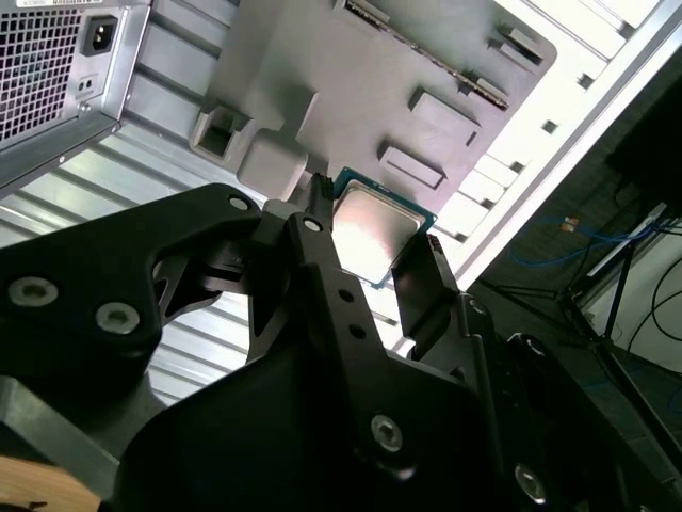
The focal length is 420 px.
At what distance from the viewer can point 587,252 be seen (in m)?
1.389

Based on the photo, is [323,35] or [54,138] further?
[323,35]

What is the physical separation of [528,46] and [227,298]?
1.144 ft

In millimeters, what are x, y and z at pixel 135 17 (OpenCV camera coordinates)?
(-145, -167, 296)

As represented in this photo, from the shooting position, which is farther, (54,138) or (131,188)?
(131,188)

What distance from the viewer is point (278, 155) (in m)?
0.208

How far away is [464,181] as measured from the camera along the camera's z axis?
1.207 ft

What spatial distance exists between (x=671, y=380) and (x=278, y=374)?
2.067 metres

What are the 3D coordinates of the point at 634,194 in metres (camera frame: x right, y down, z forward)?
(0.904, -0.181, 1.281)

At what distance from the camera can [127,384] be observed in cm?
6.5

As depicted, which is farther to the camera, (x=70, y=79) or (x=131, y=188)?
(x=131, y=188)

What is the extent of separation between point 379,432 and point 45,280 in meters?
0.057

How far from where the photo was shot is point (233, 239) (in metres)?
0.104

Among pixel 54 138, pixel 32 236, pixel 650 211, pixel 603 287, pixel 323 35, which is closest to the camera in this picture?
pixel 54 138

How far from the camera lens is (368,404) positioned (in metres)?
0.066

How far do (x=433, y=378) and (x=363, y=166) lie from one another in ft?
0.938

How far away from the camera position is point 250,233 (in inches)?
4.24

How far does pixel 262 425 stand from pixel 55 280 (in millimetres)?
40

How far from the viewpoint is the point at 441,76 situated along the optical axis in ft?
1.039

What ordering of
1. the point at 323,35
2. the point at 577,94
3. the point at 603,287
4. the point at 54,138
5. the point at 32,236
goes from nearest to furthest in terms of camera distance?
the point at 54,138
the point at 323,35
the point at 577,94
the point at 32,236
the point at 603,287

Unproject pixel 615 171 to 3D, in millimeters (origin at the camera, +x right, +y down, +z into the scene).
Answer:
(821, -245, 1244)

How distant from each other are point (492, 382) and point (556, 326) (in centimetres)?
156.8

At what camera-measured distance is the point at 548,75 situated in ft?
1.054
